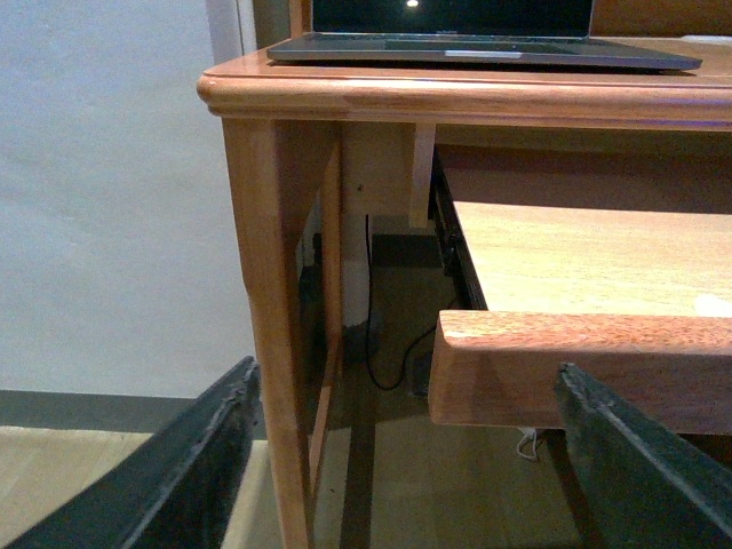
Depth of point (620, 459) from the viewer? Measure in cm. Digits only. 7.9
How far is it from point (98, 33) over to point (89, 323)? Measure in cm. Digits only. 47.6
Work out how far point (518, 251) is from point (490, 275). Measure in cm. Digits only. 3.7
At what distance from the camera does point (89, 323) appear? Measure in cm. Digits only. 80.0
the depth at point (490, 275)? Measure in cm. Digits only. 23.8
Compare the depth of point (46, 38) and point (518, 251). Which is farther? point (46, 38)
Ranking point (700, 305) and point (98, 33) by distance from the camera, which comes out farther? point (98, 33)
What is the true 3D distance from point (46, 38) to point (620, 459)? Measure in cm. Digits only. 73.9
